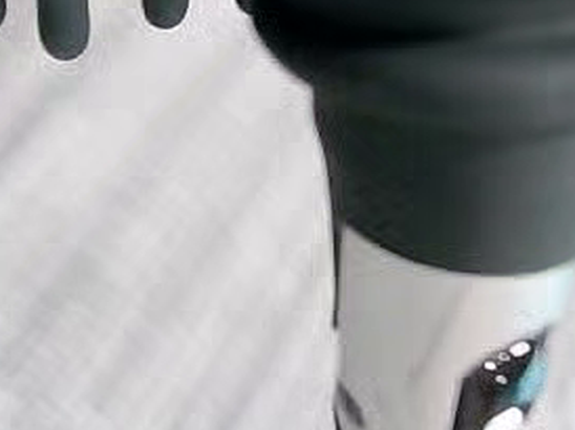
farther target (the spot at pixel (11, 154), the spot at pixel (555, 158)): The spot at pixel (11, 154).
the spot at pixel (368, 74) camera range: 0.06m.
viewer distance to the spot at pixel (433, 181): 0.07m.
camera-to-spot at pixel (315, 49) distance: 0.07m.
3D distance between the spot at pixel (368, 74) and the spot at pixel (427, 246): 0.02m.
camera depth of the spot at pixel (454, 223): 0.07m.
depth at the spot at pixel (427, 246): 0.08m.
